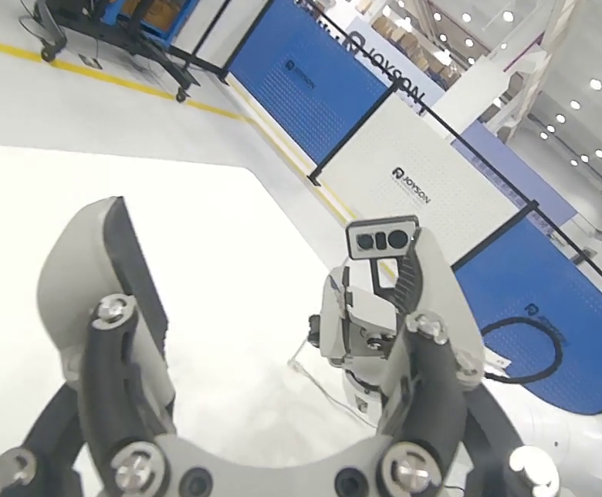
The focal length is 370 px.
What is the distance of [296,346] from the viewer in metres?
0.53

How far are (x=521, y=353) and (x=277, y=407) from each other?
3.16 metres

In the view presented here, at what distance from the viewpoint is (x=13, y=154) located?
382mm

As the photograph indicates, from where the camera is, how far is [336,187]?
3415 millimetres

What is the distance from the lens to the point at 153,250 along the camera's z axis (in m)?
0.44

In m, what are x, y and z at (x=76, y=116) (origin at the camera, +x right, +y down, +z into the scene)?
(-1.071, -0.627, 1.654)

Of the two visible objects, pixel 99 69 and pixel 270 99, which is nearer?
pixel 99 69

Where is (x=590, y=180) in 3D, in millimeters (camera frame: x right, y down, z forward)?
(4748, -1103, 6054)

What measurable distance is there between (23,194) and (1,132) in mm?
1297

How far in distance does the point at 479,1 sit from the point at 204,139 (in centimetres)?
516.2

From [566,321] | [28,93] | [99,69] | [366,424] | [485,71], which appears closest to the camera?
[366,424]

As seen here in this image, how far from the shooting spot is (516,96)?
5799 millimetres

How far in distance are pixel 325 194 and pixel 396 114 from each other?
0.95m

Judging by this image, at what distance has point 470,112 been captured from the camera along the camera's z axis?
492.2 centimetres

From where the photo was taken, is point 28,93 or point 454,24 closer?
point 28,93

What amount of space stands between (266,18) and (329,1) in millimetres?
1810

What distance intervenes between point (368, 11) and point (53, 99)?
18.752 feet

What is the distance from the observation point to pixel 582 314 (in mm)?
2746

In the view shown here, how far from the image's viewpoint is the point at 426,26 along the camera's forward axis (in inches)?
234.14

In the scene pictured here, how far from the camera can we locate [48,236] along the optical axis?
350 millimetres

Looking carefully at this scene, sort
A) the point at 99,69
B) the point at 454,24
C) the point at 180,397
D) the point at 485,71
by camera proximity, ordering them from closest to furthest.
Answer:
1. the point at 180,397
2. the point at 99,69
3. the point at 485,71
4. the point at 454,24

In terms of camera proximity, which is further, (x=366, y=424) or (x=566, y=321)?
(x=566, y=321)

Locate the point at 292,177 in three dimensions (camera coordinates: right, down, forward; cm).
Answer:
(-7.8, -62.3, 323.6)
